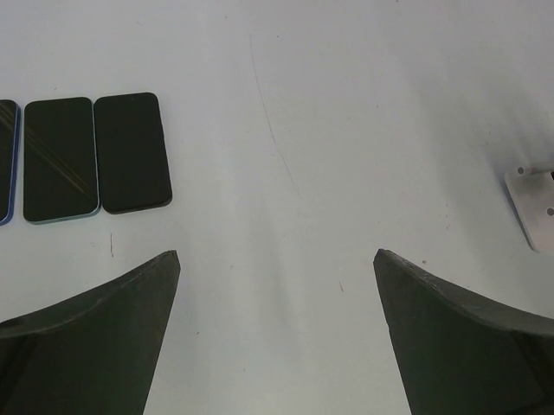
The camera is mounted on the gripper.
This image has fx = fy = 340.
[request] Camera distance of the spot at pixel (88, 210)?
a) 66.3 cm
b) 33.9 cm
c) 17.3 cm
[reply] b
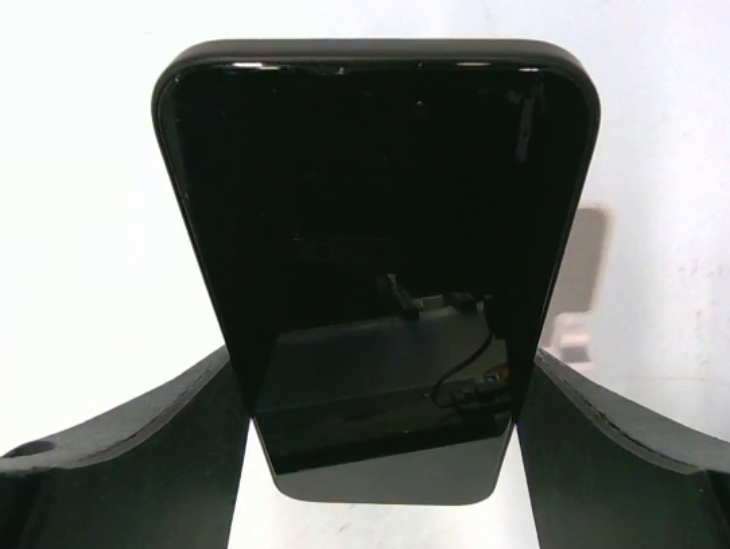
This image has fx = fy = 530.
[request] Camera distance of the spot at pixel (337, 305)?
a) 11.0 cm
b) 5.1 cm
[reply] a
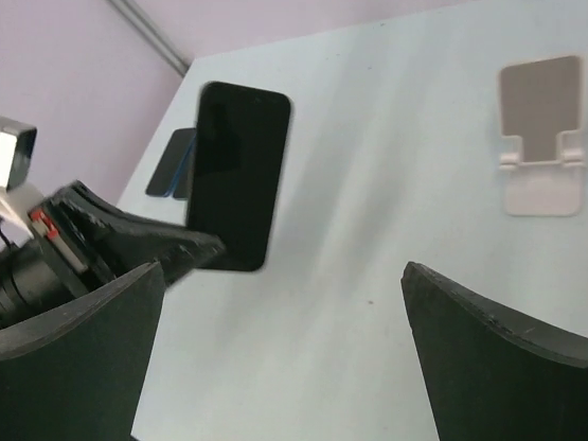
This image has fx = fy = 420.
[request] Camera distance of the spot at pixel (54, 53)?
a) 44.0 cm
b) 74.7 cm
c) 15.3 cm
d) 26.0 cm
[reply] b
